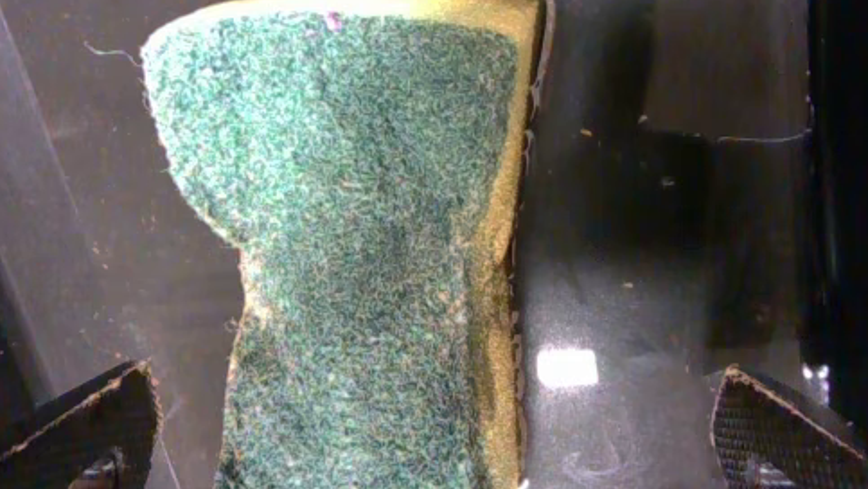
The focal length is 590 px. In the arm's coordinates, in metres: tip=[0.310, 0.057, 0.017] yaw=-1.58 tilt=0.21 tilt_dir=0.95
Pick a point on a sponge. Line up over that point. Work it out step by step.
Sponge: at (369, 220)
Where the gripper would land: (433, 389)
Gap right in the picture ≈ -0.011 m
Gap up in the picture ≈ 0.028 m
Picture right, in the arm's axes = (cos(yaw), sin(yaw)) = (cos(-1.58), sin(-1.58)) = (-0.009, -1.000)
Picture up, in the arm's axes = (-sin(yaw), cos(yaw)) = (1.000, -0.009)
Move = gap right × picture right + gap up × picture up = -0.011 × (-0.009, -1.000) + 0.028 × (1.000, -0.009) = (0.028, 0.011) m
New position = tip + move = (0.310, 0.057) + (0.028, 0.011) = (0.338, 0.068) m
Distance to move = √(0.028² + 0.011²) = 0.030 m
Lined up before the move (within 0.02 m)? 0.030 ≥ 0.02, so no
